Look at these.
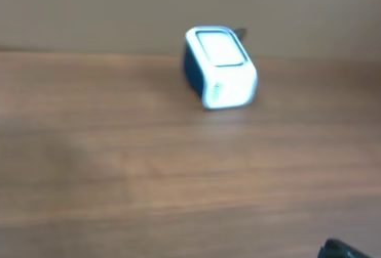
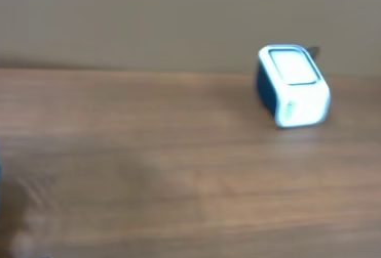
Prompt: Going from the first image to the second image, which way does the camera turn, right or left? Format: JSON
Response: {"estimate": "left"}

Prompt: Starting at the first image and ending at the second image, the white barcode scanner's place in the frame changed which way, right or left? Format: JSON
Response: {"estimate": "right"}

